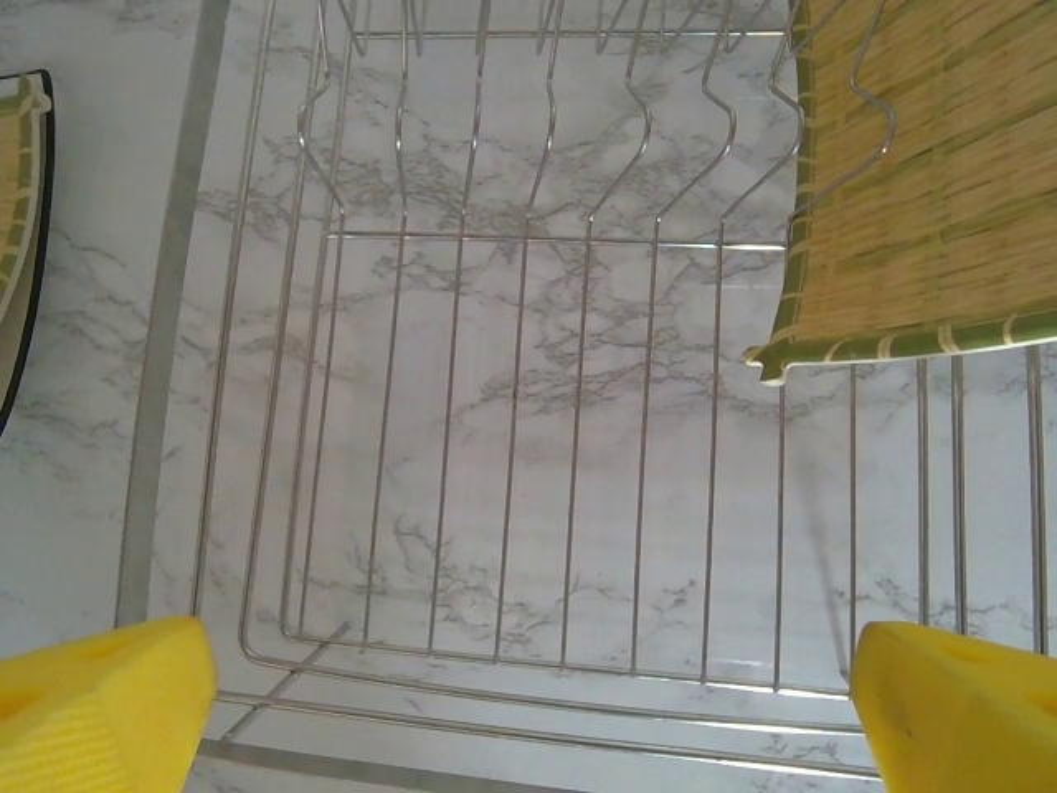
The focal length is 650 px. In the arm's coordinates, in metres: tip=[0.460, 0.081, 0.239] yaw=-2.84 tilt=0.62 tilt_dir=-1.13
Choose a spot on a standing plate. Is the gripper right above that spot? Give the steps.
Standing plate: at (925, 149)
Spot straight below the gripper: (579, 561)
Offset right in the image ≈ 0.134 m
Offset up in the image ≈ 0.156 m
Image right, in the arm's axes = (cos(yaw), sin(yaw)) = (cos(-2.84), sin(-2.84)) = (-0.955, -0.297)
Image up, in the arm's axes = (-sin(yaw), cos(yaw)) = (0.297, -0.955)
Move = offset right × image right + offset up × image up = 0.134 × (-0.955, -0.297) + 0.156 × (0.297, -0.955) = (-0.082, -0.189) m
Target = tip + move = (0.460, 0.081) + (-0.082, -0.189) = (0.378, -0.108) m
Length of the move = √((-0.082)² + (-0.189)²) = 0.206 m
Lined up (within 0.02 m)? 0.206 ≥ 0.02, so no
